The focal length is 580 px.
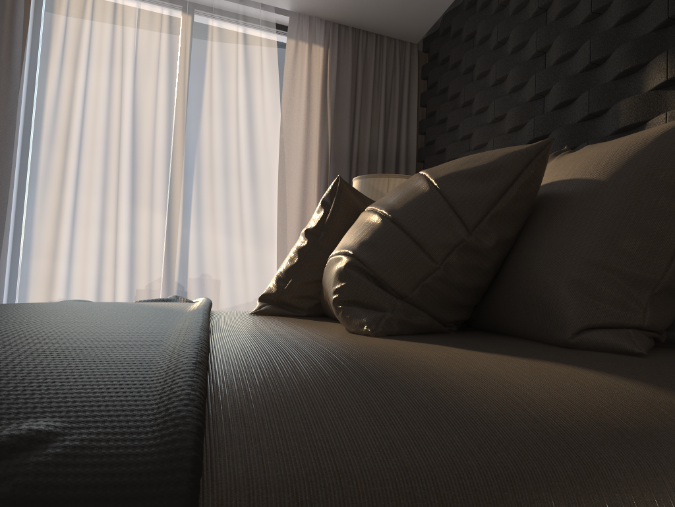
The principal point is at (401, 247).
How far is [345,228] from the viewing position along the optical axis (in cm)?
153

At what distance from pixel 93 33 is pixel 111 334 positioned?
10.6 ft

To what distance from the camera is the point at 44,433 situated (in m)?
0.43

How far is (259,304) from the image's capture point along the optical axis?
162 centimetres

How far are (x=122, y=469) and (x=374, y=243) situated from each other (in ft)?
2.58

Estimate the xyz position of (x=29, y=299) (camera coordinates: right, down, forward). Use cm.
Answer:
(-201, 28, 313)

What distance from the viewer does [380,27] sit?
13.2 feet

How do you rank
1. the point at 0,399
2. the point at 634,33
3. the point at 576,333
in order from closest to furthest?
the point at 0,399, the point at 576,333, the point at 634,33

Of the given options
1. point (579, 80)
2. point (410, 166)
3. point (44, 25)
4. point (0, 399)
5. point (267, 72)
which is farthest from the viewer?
point (410, 166)

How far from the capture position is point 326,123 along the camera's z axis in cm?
388

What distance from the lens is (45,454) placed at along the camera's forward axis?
0.41 m

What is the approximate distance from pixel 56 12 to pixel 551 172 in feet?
10.6

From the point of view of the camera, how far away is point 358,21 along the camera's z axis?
3.95 m

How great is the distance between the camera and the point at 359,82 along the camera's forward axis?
4.04 metres

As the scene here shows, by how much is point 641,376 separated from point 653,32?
1.54m

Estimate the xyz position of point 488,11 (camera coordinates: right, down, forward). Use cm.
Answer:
(48, -130, 320)

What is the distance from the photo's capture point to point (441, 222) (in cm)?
115

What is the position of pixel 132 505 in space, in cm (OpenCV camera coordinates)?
(-18, 17, 39)

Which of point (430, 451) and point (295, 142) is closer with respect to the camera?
point (430, 451)

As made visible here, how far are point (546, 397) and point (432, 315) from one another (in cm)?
52

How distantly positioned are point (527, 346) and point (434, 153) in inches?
118

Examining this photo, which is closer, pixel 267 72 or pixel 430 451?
pixel 430 451

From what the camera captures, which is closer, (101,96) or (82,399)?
(82,399)
